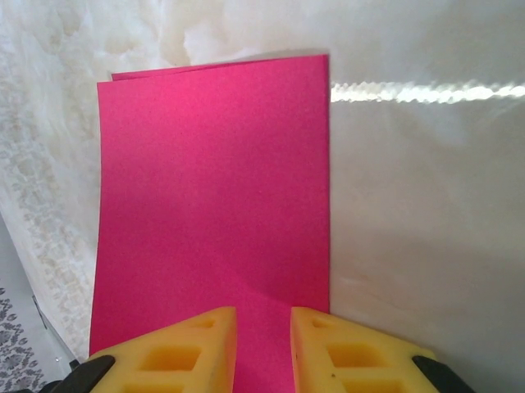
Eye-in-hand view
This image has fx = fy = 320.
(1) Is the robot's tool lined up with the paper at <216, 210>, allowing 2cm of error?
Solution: no
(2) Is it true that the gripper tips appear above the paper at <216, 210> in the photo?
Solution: no
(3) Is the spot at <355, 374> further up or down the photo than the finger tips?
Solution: down
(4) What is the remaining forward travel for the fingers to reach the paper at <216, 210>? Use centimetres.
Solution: 1.7
